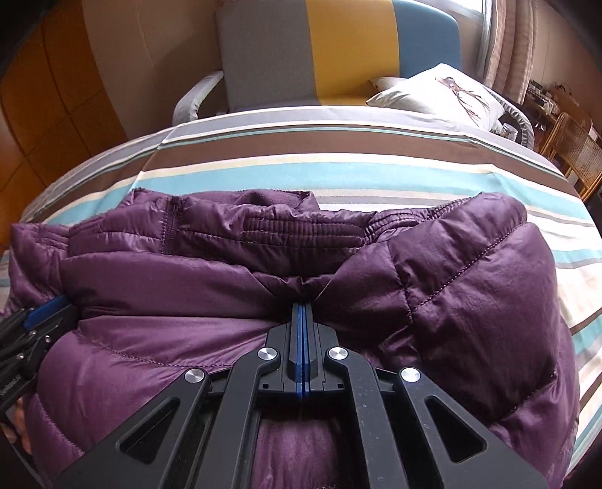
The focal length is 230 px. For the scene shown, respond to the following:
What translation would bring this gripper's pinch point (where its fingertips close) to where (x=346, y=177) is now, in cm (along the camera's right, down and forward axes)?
(4.2, -10.5, 7.4)

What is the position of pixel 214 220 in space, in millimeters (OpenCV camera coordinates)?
(-49, -17, 125)

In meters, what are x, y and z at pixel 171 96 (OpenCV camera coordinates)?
(-0.771, -0.931, 0.988)

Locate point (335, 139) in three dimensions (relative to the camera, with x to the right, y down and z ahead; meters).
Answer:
(0.041, -0.129, 0.241)

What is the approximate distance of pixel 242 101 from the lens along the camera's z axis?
0.804 m

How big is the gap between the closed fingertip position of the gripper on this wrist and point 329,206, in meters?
0.094

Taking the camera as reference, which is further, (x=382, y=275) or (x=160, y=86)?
(x=160, y=86)

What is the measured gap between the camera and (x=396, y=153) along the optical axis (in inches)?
8.80

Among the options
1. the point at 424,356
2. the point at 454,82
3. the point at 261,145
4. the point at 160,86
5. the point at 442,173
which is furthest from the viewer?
the point at 160,86

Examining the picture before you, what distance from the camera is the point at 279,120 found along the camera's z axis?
27.5 cm

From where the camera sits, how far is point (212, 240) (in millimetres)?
123

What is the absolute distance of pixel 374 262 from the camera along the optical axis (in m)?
0.103

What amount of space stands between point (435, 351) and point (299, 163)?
198 millimetres

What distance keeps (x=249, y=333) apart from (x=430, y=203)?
181 millimetres

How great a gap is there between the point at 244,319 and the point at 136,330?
0.063 m

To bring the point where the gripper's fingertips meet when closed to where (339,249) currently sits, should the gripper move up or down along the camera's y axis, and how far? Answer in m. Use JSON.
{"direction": "up", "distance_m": 0.038}

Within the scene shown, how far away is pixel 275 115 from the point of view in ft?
0.937

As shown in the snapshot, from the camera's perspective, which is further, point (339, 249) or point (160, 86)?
point (160, 86)

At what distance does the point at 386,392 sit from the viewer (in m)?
0.063

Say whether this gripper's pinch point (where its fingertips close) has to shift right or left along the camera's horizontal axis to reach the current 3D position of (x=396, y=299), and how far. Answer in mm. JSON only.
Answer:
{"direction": "right", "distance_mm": 42}

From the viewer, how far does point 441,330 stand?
0.079 metres

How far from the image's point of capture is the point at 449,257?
9.1 centimetres

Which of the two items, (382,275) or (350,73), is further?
(350,73)

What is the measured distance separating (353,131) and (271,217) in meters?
0.200

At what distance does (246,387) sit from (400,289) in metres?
0.076

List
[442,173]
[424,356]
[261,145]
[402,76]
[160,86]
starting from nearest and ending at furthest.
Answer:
[424,356] → [442,173] → [261,145] → [402,76] → [160,86]

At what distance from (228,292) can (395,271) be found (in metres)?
0.083
